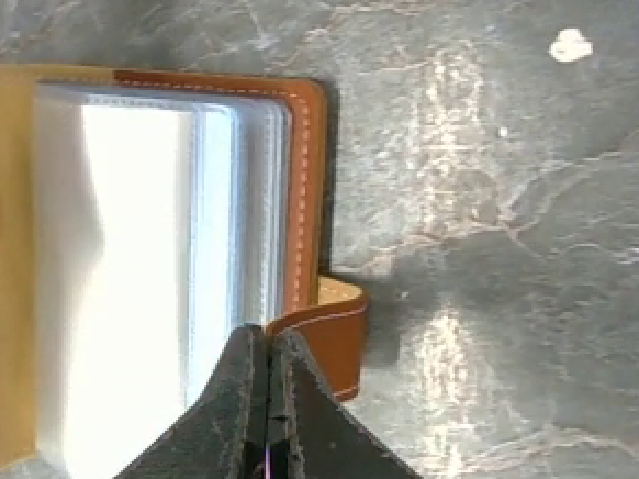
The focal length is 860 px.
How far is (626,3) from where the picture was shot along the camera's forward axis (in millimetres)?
157

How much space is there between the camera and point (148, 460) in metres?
0.091

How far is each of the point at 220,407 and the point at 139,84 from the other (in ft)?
0.381

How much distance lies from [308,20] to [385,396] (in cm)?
8.4

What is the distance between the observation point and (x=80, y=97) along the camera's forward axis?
19.2cm

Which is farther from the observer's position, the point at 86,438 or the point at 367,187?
the point at 86,438

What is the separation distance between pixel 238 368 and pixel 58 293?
9.6cm

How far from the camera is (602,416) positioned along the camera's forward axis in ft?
0.559

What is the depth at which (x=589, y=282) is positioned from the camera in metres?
0.168

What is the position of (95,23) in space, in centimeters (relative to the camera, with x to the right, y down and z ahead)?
(-5.6, -5.4, 21.1)

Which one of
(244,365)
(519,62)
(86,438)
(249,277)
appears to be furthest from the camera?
(86,438)

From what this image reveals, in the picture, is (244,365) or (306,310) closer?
(244,365)

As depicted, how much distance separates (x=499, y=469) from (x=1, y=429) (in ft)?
0.396

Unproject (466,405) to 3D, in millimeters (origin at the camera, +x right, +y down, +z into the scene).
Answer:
(31, 35, 183)

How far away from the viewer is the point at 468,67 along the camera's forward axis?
6.75 inches

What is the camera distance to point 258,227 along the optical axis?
0.187 meters

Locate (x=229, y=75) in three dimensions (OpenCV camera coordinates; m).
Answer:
(-0.020, -0.037, 0.194)

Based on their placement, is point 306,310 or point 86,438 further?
point 86,438

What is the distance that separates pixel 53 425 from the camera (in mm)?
217

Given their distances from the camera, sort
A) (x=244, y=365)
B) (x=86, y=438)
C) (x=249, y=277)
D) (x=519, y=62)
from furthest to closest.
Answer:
(x=86, y=438) → (x=249, y=277) → (x=519, y=62) → (x=244, y=365)

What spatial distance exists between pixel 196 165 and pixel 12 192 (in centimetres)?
4.9

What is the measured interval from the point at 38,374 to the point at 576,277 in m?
0.133

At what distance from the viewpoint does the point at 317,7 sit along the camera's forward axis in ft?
0.604
